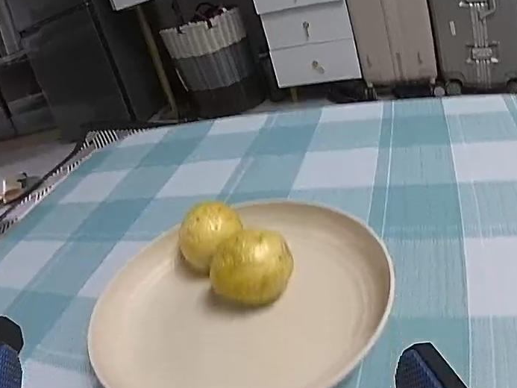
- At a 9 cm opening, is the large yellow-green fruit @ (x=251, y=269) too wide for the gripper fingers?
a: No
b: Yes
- a
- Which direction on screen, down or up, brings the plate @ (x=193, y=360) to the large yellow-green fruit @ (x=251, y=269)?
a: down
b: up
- b
